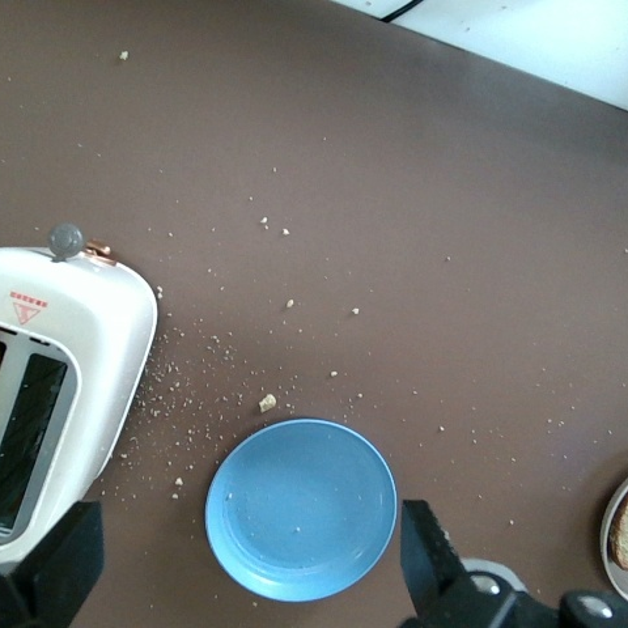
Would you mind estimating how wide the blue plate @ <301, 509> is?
19.6 cm
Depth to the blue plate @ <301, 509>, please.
53.4 cm
